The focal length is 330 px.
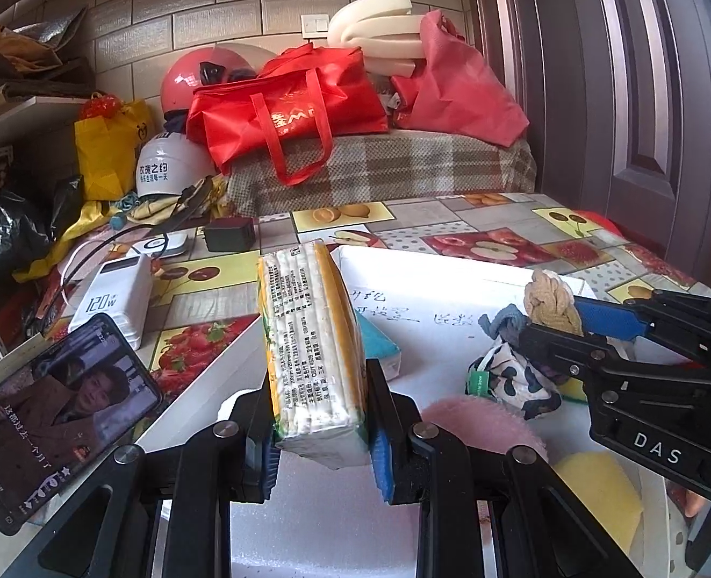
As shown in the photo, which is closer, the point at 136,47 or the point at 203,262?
the point at 203,262

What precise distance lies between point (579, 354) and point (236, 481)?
137 mm

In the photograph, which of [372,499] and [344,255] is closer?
[372,499]

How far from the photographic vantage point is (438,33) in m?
0.547

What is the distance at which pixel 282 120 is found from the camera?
0.568 meters

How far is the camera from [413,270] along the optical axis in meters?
0.303

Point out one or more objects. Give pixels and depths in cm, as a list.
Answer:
- upright yellow tissue pack (311, 347): 9.1 cm

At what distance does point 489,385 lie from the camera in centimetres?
15.5

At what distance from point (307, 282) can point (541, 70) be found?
2.997 feet

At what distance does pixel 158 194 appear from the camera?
652 mm

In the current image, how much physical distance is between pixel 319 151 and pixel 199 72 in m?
0.355

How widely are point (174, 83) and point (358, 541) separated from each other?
2.839 ft

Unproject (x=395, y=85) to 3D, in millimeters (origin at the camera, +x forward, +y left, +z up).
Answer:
(734, -114, 520)

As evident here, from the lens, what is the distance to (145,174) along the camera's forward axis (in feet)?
2.078

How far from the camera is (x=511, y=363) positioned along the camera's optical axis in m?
0.151

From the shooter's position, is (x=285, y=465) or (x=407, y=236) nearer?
(x=285, y=465)

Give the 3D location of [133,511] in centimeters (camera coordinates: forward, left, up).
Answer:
(4.5, 4.4, -4.7)

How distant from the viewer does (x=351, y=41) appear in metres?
0.611
